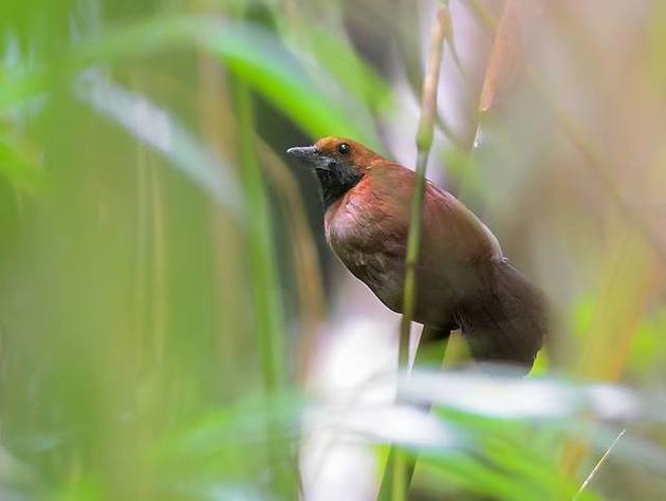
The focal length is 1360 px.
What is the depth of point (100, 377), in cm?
76.1
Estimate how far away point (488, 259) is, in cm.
69.4
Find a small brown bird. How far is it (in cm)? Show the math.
Pixel: (444, 256)
Opposite edges: (290, 148), (537, 349)
Size in the image = √((537 − 290)² + (349 − 148)²) = 318 px
True size ≈ 16.5 cm
Distance from the camera = focal length × true size ÷ size in the image = 1360 × 16.5 ÷ 318 = 70.6 cm
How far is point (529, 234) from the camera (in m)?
0.886
